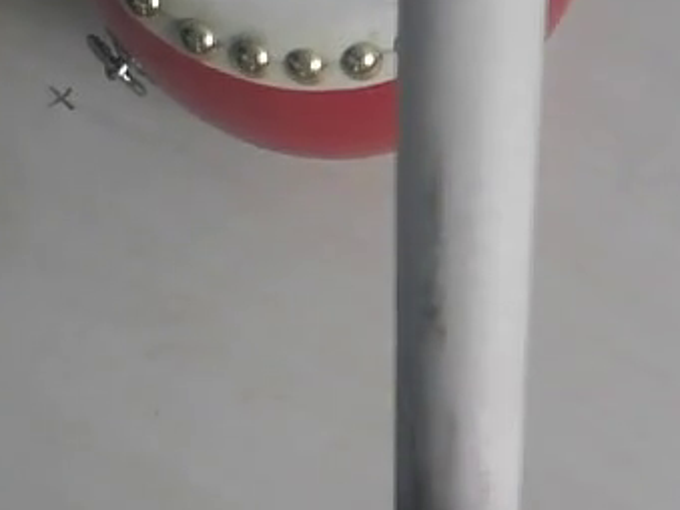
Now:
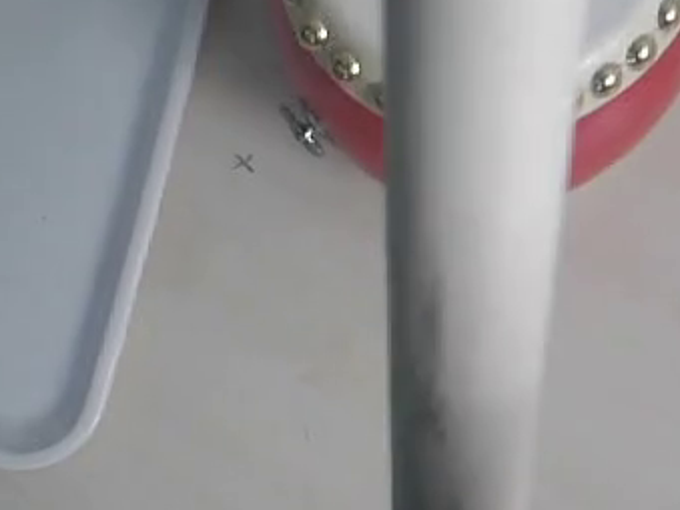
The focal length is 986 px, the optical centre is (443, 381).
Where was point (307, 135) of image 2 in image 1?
[122, 71]
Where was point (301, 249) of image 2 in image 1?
[136, 201]
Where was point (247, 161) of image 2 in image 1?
[65, 96]
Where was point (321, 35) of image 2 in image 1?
out of view
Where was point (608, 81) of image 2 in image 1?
hidden
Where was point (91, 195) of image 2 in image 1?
out of view
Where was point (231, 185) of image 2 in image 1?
[46, 125]
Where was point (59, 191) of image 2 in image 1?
out of view
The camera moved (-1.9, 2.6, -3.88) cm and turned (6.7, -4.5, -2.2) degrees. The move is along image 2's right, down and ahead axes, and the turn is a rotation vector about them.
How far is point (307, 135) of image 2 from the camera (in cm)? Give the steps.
Match in image 1: (122, 71)
Lens distortion: small
Without the rotation = (122, 71) rotated by (-6.7, 4.5, 2.2) degrees = (223, 189)
Disparity in x = 223 - 307 = -84 px
Pixels from centre = 223 - 443 = -220 px
Depth = (focal length * move right - pixels from centre * move ahead) / disparity = (986 * (-1.9) - (-220) * (-3.88)) / (-84) = (-1873.4 - 853.6) / (-84) = -2727 / (-84) = 32.5 cm
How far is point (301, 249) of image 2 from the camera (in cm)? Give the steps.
Match in image 1: (136, 201)
Lens distortion: small
Without the rotation = (136, 201) rotated by (-6.7, 4.5, 2.2) degrees = (228, 311)
Disparity in x = 228 - 301 = -73 px
Pixels from centre = 228 - 443 = -215 px
Depth = (focal length * move right - pixels from centre * move ahead) / disparity = (986 * (-1.9) - (-215) * (-3.88)) / (-73) = (-1873.4 - 834.2) / (-73) = -2707.6 / (-73) = 37.1 cm
